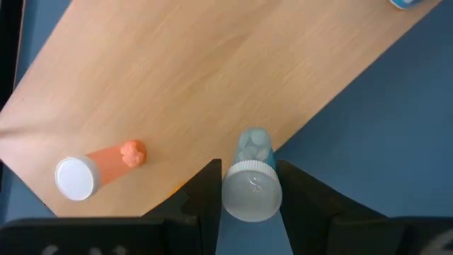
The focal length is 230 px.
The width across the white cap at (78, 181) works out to 3 centimetres.
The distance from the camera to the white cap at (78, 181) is 14 centimetres.
